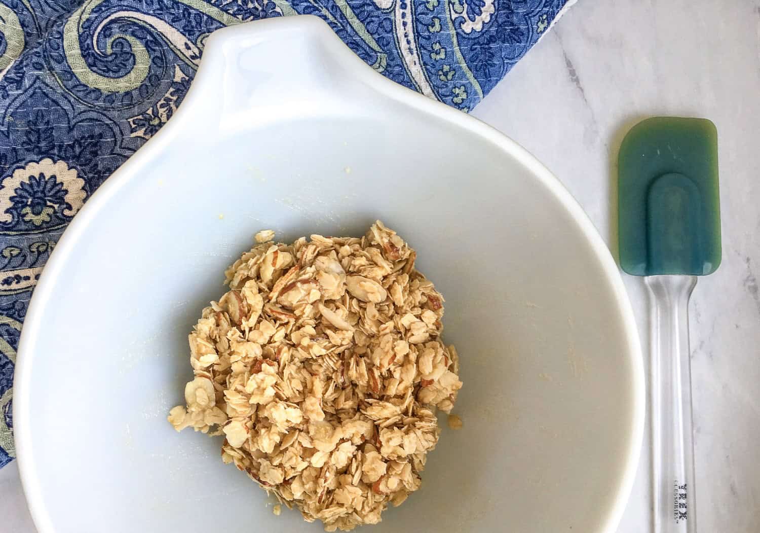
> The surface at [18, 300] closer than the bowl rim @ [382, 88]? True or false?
False.
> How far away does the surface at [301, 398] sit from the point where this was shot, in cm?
42.8 cm or so.
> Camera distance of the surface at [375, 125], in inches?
It's about 16.3 in away.
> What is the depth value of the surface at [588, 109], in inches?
Around 20.5 in.
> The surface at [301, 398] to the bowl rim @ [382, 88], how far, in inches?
Somewhere around 5.7 in.
